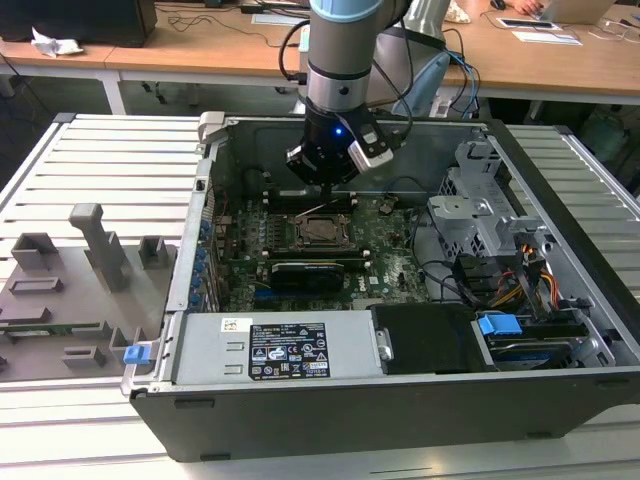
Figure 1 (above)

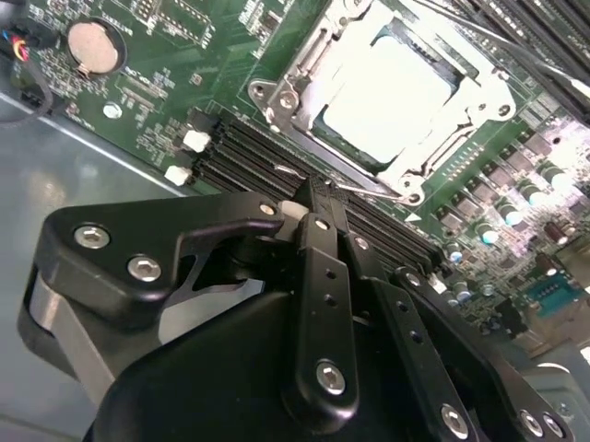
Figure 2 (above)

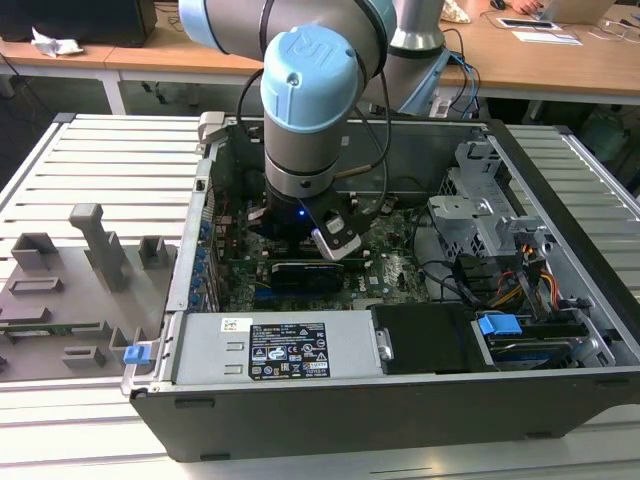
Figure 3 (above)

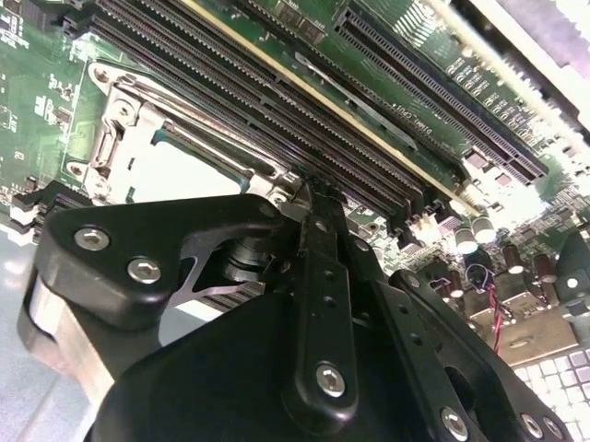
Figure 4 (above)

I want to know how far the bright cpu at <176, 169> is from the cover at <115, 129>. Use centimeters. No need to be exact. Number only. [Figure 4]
3
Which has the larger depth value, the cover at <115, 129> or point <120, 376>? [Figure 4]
cover at <115, 129>
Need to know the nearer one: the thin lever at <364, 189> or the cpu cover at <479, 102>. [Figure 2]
cpu cover
